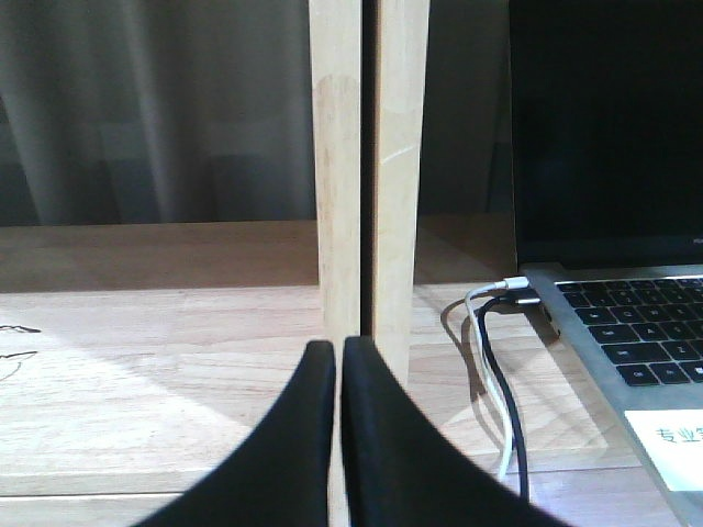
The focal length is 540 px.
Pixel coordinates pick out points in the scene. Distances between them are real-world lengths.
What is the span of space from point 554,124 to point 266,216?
332 millimetres

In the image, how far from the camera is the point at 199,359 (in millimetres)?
362

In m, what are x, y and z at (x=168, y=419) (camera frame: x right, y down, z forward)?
(-0.099, 0.104, 0.316)

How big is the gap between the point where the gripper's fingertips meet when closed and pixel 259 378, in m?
0.238

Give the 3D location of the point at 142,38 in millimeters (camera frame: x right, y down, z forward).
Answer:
(-197, -201, 544)

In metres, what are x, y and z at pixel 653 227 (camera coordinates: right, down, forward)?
(0.254, -0.010, 0.447)

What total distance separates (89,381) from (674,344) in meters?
0.374

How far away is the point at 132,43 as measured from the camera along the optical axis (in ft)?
1.788

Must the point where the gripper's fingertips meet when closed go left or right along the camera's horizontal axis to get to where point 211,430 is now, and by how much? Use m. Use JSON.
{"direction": "left", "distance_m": 0.073}

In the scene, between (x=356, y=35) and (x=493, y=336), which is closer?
(x=356, y=35)

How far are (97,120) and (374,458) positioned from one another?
1.969 ft

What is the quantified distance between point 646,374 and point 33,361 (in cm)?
38.7

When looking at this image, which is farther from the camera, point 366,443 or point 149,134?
point 149,134

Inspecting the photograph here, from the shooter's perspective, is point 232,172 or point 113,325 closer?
point 113,325

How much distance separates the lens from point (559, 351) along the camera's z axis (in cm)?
36.8

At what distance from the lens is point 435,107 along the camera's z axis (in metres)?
0.580

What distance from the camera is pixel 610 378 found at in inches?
12.90

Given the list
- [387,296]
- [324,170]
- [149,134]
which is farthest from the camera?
[149,134]

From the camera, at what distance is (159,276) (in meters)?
0.459

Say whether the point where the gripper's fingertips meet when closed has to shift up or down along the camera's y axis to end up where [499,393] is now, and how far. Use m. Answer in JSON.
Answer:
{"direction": "down", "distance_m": 0.061}

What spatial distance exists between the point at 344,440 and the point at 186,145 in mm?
544

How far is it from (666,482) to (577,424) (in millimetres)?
55

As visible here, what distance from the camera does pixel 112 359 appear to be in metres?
0.364

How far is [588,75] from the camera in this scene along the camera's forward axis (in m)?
0.429

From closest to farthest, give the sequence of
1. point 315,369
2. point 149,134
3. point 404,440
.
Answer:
point 404,440 → point 315,369 → point 149,134

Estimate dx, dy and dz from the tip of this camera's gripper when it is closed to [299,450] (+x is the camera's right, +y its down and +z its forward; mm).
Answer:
(-6, -1, -46)

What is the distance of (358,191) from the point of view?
0.724 ft
